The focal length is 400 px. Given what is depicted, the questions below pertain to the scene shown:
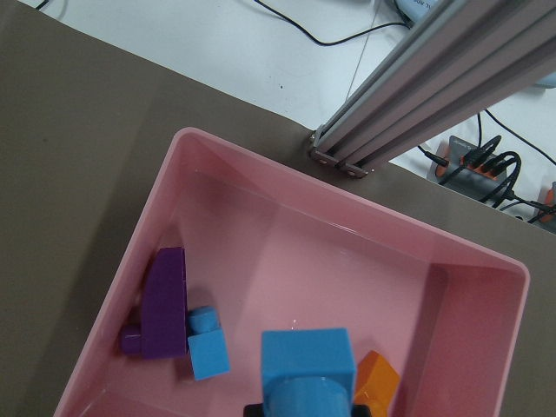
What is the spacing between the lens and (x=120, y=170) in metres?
0.395

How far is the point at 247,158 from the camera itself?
32.7cm

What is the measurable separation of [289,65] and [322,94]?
2.40 inches

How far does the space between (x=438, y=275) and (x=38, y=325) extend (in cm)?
40.1

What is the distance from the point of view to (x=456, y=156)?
0.558 meters

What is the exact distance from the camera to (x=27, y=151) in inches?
15.02

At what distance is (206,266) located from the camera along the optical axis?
0.398 metres

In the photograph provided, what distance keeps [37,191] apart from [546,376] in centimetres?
57.3

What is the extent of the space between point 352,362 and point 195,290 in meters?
0.264

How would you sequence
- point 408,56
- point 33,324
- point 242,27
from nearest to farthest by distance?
point 408,56
point 33,324
point 242,27

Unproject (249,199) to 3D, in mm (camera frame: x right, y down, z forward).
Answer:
(-29, -12, 414)

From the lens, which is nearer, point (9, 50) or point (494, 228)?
point (9, 50)

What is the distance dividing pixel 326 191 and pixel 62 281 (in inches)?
10.05

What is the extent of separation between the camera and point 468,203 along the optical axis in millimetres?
462

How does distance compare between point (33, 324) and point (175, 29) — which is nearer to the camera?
point (33, 324)

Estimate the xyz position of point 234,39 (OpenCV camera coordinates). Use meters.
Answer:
(-0.060, -0.236, 0.556)

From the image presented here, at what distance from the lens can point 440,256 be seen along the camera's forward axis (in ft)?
1.336

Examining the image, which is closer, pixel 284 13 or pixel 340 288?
pixel 340 288

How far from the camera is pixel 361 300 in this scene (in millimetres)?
423

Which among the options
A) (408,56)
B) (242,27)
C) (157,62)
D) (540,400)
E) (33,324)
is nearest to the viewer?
(408,56)

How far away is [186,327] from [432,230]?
0.751ft

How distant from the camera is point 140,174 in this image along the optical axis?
1.305 ft

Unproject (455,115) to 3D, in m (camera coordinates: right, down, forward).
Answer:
(0.114, -0.062, 0.260)
